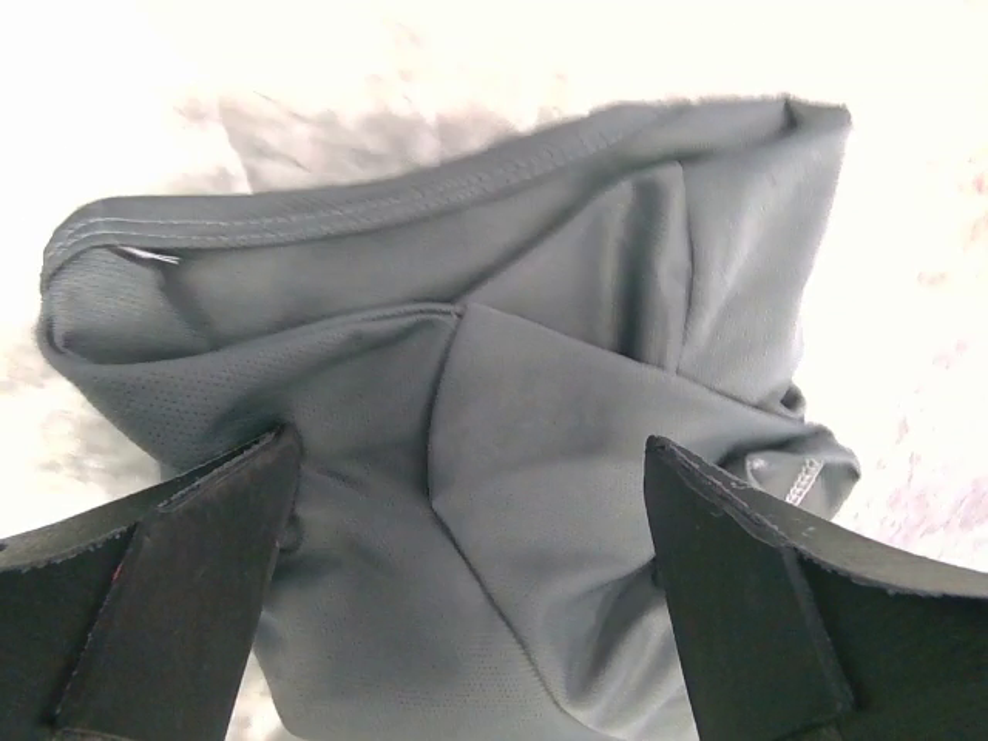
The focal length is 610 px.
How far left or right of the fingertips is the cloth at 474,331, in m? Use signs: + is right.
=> 0.001
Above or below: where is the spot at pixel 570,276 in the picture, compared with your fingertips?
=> above
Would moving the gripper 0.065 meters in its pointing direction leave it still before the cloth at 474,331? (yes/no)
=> no
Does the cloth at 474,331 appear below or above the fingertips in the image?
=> above
